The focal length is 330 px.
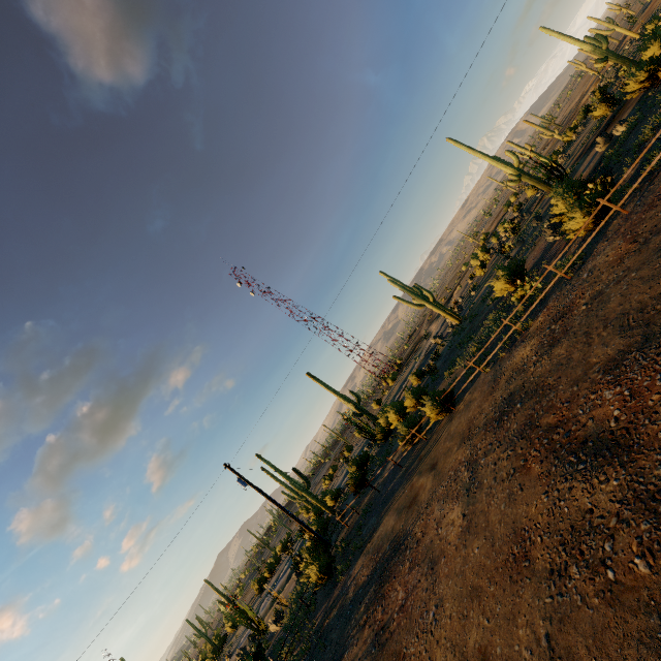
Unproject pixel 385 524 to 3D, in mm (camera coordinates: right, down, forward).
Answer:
(2497, 8752, 14938)

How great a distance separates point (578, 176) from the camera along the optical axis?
2475 centimetres

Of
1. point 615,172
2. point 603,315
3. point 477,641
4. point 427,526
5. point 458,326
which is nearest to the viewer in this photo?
point 477,641

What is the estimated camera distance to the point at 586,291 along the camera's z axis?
10.2 meters

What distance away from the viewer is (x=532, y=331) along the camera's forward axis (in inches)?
500

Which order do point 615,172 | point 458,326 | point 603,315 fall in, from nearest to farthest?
1. point 603,315
2. point 615,172
3. point 458,326

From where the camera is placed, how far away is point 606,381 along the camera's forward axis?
6.44 m

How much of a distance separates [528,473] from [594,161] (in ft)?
83.8

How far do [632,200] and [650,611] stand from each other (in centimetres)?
1293

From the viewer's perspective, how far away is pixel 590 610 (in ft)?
13.8

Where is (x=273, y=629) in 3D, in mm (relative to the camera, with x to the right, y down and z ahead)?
(-3729, 19451, 21500)

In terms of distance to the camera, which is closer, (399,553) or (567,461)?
(567,461)

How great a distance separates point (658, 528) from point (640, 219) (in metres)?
9.65

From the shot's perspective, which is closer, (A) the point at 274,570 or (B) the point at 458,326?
(B) the point at 458,326

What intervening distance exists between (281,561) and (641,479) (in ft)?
219

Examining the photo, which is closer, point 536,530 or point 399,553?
point 536,530

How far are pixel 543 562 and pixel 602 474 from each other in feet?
5.58

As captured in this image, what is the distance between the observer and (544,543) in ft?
18.2

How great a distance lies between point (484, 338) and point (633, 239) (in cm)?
972

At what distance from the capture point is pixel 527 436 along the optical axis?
26.3ft

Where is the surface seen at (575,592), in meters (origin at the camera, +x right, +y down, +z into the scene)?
(3.36, 3.58, 4.52)

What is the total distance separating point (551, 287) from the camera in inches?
547

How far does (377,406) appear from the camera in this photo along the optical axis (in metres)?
70.0
